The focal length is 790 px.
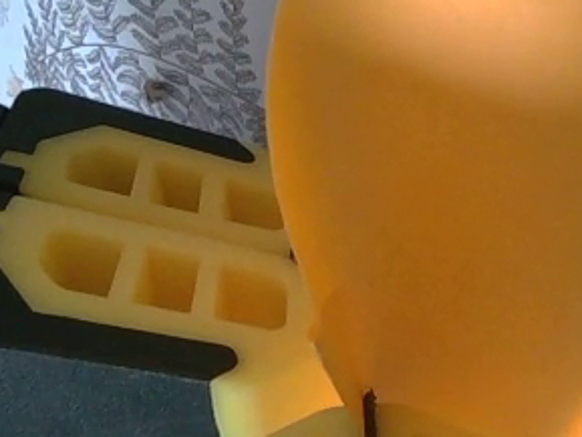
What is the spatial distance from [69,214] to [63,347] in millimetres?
23

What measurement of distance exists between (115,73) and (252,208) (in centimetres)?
9.5

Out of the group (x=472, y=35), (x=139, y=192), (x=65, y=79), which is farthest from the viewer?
(x=65, y=79)

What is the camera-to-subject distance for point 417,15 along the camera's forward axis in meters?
0.077

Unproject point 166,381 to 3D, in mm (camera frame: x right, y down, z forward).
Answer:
(-15, 19, 97)

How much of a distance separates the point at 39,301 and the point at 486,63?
0.199ft

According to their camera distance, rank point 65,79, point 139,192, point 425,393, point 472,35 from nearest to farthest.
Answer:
1. point 472,35
2. point 425,393
3. point 139,192
4. point 65,79

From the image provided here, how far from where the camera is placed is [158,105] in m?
0.193

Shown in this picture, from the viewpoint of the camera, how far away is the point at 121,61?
0.666 ft

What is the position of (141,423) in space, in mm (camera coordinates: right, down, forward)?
(-18, 25, 102)

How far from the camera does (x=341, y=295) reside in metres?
0.092

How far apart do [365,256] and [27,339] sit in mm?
40

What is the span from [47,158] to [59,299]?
0.093ft

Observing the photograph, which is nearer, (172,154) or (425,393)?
(425,393)

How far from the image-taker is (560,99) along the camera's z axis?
0.075 metres

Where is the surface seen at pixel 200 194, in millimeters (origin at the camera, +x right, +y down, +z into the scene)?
(-14, -4, 129)

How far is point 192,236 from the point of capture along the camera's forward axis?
0.381ft

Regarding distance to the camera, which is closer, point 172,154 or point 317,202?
point 317,202

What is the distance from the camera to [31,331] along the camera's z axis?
0.096m

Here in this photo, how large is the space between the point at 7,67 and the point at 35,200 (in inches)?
7.92

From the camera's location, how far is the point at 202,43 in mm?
164

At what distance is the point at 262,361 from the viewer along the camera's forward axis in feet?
0.338

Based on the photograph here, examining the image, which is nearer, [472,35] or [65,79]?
[472,35]
